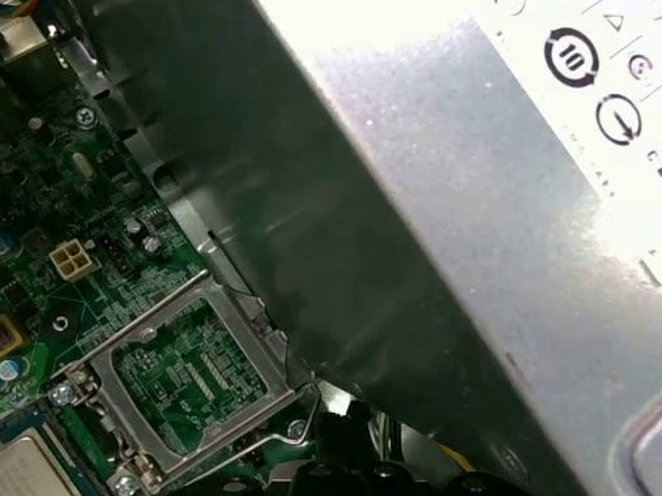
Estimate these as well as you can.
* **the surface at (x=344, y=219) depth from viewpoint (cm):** 6
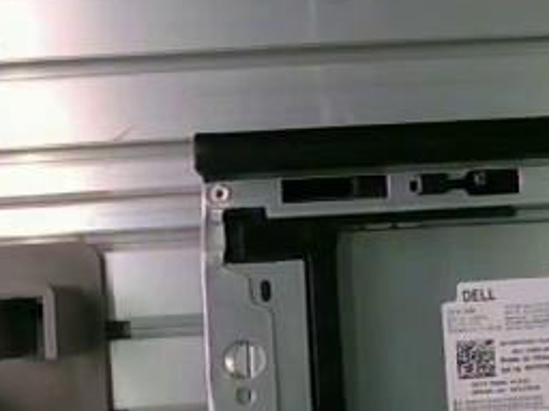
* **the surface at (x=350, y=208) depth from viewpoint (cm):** 22
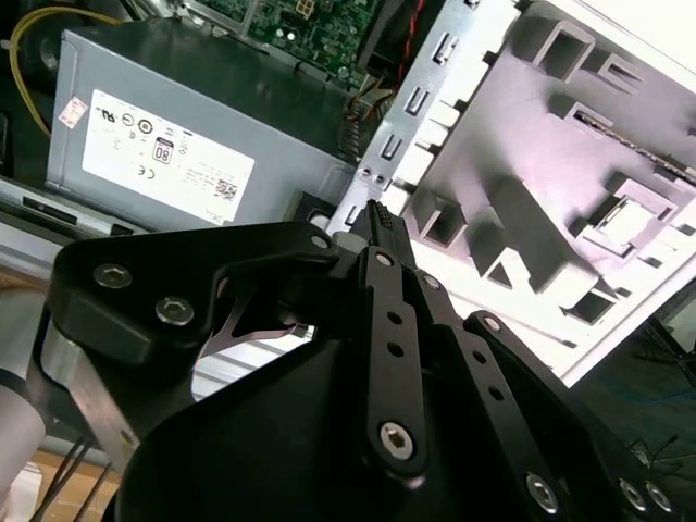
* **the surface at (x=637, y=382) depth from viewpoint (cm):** 167
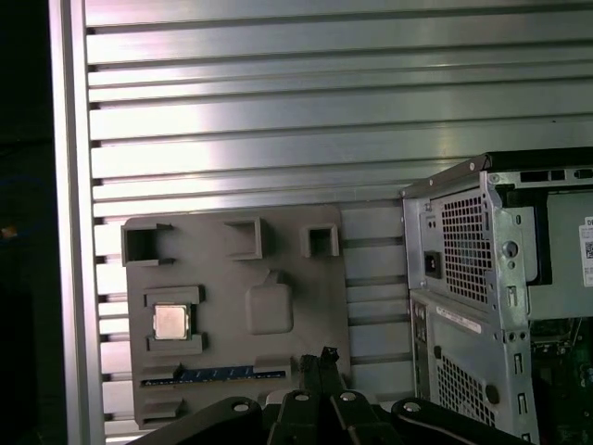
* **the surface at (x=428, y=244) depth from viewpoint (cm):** 35
